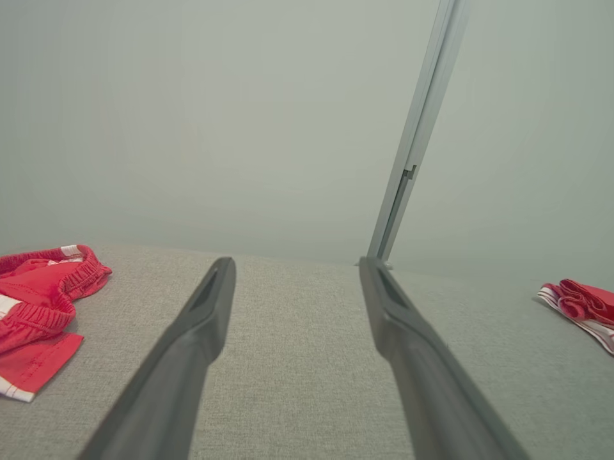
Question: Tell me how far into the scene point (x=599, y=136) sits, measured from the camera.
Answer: 75.9 centimetres

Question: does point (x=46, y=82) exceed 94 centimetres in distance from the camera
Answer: No

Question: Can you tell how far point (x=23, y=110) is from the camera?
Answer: 58.9 centimetres

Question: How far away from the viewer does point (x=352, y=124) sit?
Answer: 68.2 centimetres

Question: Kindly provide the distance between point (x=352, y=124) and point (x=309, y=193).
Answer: 17.6 centimetres

